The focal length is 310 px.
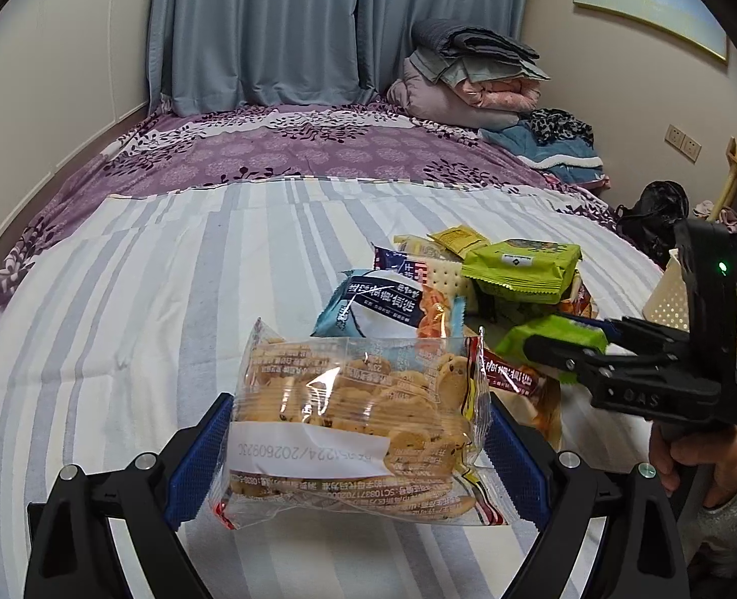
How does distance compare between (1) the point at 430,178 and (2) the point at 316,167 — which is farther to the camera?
(1) the point at 430,178

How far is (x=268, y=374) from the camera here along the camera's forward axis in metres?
0.102

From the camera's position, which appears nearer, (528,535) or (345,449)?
(345,449)

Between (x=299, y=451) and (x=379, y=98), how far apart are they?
1.611m

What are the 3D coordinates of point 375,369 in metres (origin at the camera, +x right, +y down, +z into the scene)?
(0.003, 0.024, 0.105)

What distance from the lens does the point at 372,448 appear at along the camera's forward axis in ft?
0.285

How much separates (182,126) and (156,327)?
1.082 m

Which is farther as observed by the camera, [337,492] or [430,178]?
[430,178]

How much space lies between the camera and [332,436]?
0.088 m

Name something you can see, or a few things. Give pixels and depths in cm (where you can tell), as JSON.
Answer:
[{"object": "cream perforated basket", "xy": [671, 304]}, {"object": "purple bedspread", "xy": [308, 148], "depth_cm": 77.1}, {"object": "striped sheet", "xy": [157, 309], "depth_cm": 23.2}]

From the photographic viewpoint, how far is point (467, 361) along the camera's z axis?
0.112m

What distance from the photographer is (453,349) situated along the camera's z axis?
11.4 cm

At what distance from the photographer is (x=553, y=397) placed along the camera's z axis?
17.6 cm

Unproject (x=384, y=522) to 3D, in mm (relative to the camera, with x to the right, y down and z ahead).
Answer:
(10, 125, 142)

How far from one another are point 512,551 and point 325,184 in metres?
0.636

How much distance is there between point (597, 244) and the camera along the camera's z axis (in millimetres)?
469

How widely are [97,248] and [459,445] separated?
47.2cm

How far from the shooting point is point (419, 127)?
1.102 meters
